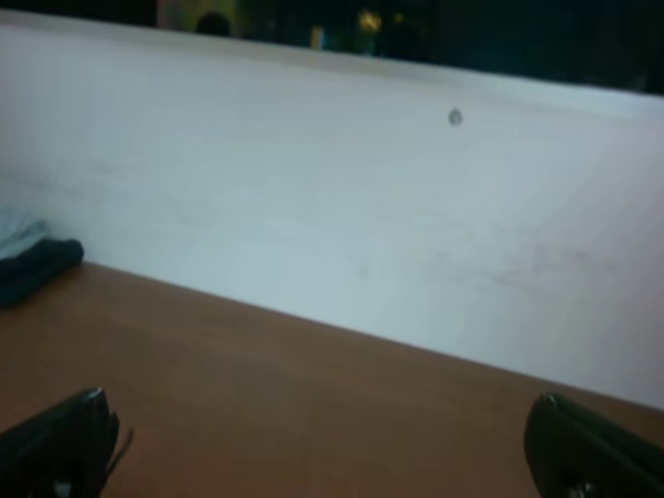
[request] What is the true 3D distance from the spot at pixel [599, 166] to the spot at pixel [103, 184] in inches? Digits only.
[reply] 28.6
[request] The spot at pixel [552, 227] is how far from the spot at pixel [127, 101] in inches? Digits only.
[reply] 25.1
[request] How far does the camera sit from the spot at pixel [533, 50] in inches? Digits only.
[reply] 22.9
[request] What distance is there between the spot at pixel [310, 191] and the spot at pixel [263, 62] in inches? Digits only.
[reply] 7.4
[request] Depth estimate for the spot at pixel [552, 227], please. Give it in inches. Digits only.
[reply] 23.3
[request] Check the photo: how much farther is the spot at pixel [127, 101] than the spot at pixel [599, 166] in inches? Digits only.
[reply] 4.5
